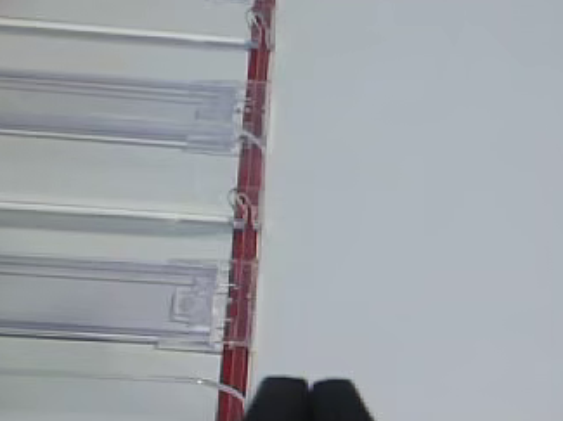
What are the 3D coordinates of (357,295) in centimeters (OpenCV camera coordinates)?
(3.1, 3.5, 34.4)

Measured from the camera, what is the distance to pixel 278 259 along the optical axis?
35.3 cm

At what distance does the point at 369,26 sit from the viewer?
17.82 inches

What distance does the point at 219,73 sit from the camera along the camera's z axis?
0.422 meters

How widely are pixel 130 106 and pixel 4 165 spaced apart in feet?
0.210

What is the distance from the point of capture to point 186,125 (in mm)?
398

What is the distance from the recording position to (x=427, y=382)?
320 millimetres

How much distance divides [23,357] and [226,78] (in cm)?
17.2

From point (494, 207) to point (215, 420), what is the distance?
0.161 m

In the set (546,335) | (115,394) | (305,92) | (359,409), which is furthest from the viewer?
(305,92)

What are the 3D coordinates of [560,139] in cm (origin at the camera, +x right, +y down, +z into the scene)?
(13.6, -3.5, 40.9)

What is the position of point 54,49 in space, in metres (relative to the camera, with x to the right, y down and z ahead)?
(-0.111, -0.079, 0.425)

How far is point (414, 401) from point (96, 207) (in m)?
0.156

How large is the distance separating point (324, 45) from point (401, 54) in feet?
0.130

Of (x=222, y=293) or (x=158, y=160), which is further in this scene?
(x=158, y=160)

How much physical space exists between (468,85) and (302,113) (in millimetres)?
89

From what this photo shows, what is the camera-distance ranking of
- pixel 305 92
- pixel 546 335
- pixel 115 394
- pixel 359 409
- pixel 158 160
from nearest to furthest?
pixel 359 409 → pixel 115 394 → pixel 546 335 → pixel 158 160 → pixel 305 92

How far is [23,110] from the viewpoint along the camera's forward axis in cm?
39.8

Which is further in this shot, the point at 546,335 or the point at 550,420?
the point at 546,335

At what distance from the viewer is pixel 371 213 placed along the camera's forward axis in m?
0.372

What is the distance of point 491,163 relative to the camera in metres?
0.396

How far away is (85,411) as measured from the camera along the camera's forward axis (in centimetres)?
30.5

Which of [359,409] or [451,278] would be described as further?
[451,278]
